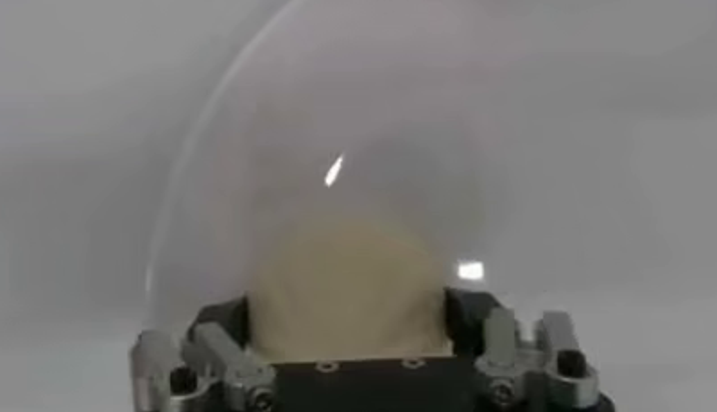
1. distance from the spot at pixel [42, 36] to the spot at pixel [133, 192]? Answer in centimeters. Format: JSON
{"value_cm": 6.8}
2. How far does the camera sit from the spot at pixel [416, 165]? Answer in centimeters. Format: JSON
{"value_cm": 22.9}
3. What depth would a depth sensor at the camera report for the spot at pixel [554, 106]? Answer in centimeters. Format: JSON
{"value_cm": 23.2}
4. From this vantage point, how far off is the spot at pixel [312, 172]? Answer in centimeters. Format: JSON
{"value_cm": 22.5}
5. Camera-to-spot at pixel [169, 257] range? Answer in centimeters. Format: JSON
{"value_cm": 22.4}
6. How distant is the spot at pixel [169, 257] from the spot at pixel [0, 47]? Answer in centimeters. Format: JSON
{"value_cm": 10.2}
